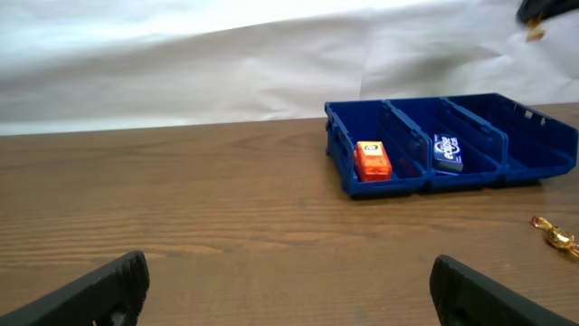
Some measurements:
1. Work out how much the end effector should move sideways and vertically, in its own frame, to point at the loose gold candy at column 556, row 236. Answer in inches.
Go 11.0 in to the right and 5.3 in down.
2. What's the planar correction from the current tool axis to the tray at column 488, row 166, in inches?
Aligning the claw with the tray at column 488, row 166 in the end effector's frame takes 9.9 in to the right and 3.9 in down.
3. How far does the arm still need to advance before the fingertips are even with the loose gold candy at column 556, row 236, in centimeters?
Around 19.0 cm to go.
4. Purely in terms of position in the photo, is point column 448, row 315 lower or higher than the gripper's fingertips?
Point column 448, row 315 is lower in the photo.
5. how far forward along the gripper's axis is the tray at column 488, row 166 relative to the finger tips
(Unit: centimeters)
Around 28.5 cm to go.
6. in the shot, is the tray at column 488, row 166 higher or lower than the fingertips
The tray at column 488, row 166 is higher in the shot.
